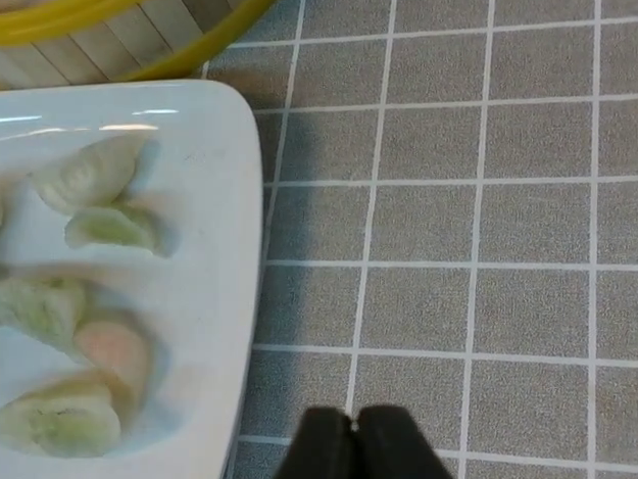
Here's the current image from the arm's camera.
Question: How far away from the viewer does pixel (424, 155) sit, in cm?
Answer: Roughly 41.4 cm

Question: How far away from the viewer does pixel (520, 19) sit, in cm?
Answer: Roughly 42.6 cm

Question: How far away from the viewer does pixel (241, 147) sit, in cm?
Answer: Roughly 41.9 cm

